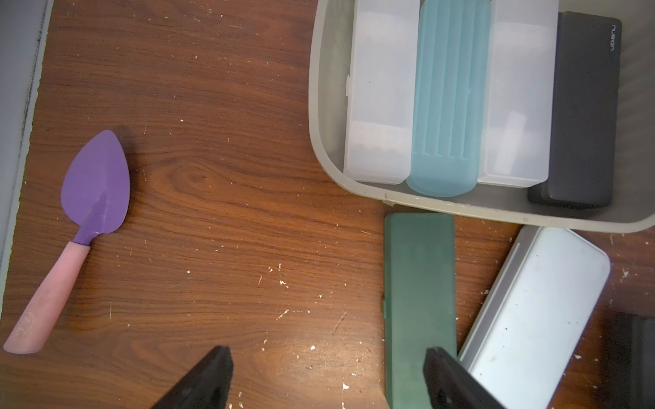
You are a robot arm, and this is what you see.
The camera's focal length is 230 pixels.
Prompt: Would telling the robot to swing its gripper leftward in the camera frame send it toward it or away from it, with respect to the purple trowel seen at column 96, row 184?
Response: toward it

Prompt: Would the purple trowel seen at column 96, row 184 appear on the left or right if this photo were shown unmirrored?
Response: left

